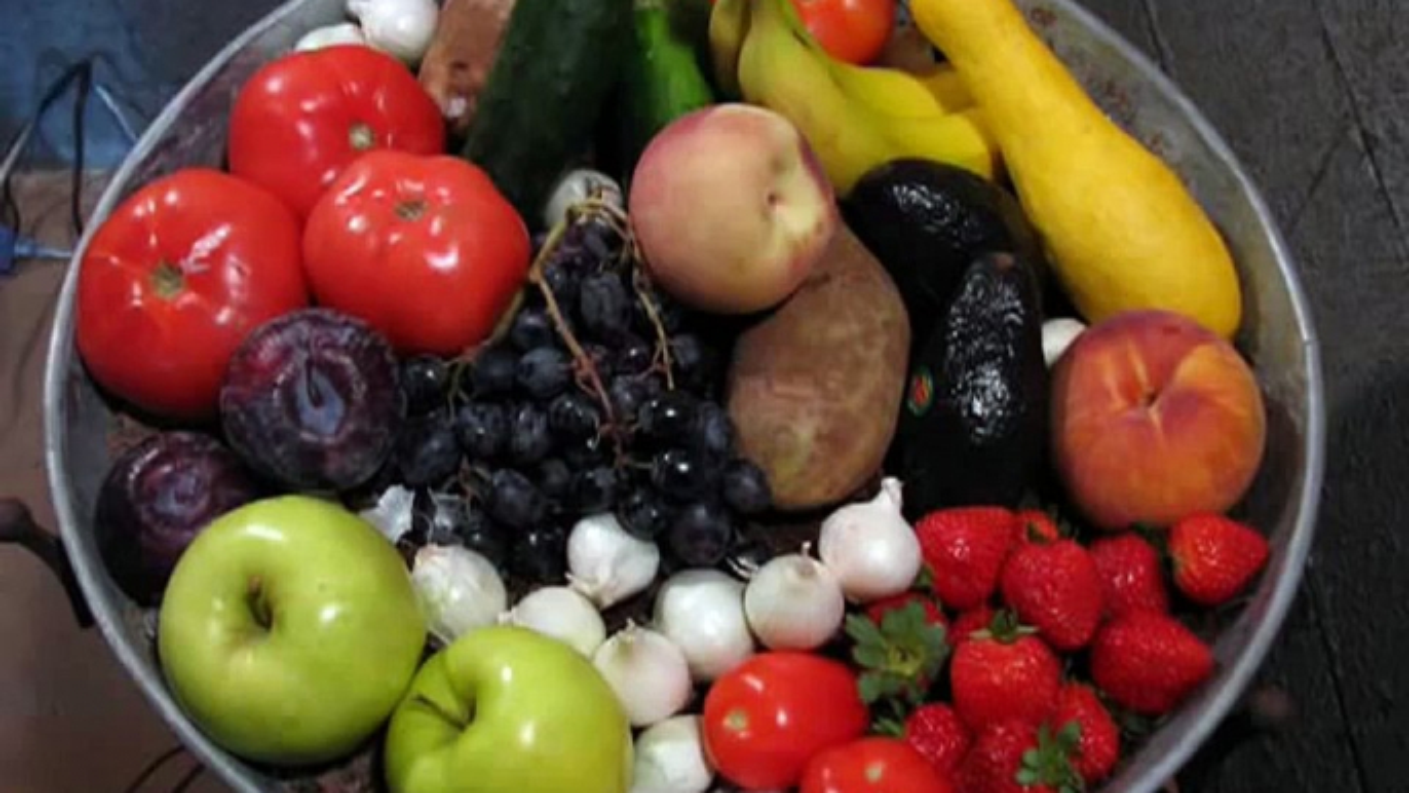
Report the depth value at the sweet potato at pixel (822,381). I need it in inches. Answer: 30.5 in
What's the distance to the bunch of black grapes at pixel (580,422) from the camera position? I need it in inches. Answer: 29.4 in
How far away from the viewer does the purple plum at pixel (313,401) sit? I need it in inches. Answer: 29.5 in
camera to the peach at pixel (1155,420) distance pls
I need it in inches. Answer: 30.0 in
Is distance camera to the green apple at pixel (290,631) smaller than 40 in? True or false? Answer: True
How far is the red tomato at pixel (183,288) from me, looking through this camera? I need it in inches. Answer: 30.7 in
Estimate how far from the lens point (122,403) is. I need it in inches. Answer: 31.5 in
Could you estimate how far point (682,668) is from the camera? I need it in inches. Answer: 29.4 in
